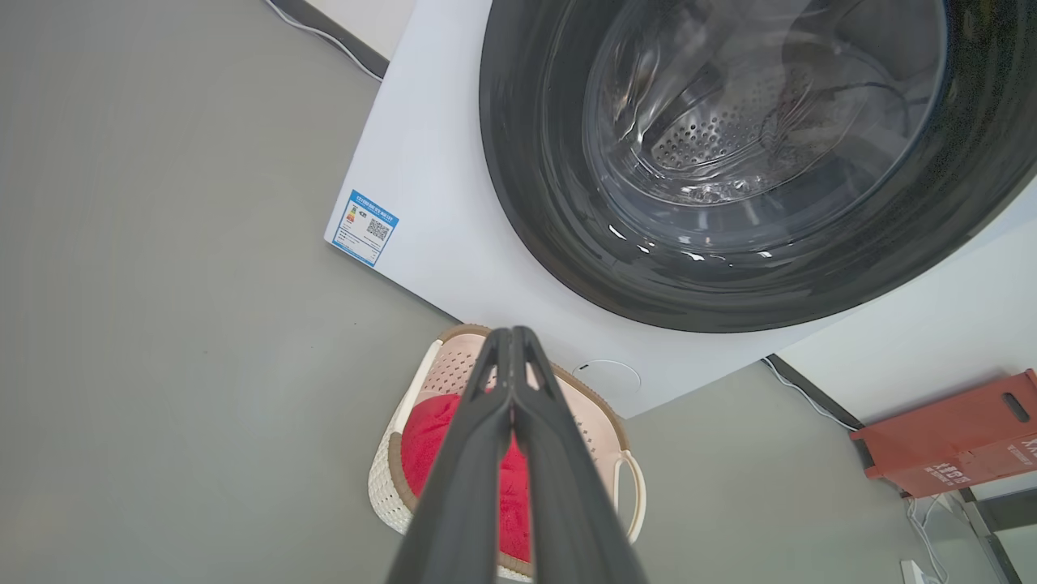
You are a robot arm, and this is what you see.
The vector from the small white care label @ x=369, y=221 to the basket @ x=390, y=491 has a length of 0.335 m.
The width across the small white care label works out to 0.066 m.
